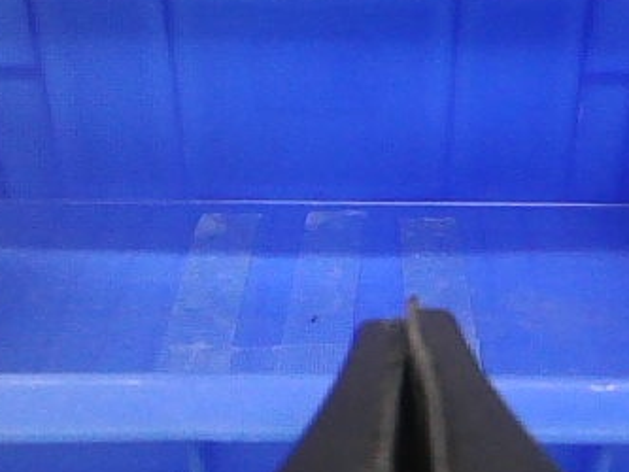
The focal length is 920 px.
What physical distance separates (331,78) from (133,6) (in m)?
0.097

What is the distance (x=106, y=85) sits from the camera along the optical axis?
455 millimetres

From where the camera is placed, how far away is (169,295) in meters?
0.431

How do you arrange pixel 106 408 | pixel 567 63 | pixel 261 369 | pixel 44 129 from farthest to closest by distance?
pixel 44 129, pixel 567 63, pixel 261 369, pixel 106 408

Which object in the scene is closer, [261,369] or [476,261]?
[261,369]

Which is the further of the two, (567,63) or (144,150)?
(144,150)

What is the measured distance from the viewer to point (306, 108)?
45.2 centimetres

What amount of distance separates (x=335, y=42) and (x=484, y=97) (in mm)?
77

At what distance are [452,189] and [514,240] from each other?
44 mm

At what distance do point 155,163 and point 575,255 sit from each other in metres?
0.213

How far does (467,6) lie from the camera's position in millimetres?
416

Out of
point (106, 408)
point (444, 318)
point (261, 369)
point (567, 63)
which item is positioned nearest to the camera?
point (444, 318)

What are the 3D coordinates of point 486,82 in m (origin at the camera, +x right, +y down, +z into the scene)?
(0.083, -0.074, 0.436)

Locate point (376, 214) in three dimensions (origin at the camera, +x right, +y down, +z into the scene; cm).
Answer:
(3.2, -1.1, 47.4)

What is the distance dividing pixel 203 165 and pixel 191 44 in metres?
0.066

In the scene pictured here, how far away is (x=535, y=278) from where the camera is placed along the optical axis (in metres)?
0.424

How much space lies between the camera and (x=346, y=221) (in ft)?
1.541

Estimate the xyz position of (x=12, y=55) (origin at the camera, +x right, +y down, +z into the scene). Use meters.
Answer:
(-0.143, -0.086, 0.450)

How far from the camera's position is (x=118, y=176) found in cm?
48.3

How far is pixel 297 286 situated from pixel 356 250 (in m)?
0.037

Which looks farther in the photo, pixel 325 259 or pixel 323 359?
pixel 325 259

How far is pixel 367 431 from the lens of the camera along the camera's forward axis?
0.288 ft

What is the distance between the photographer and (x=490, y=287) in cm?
42.1
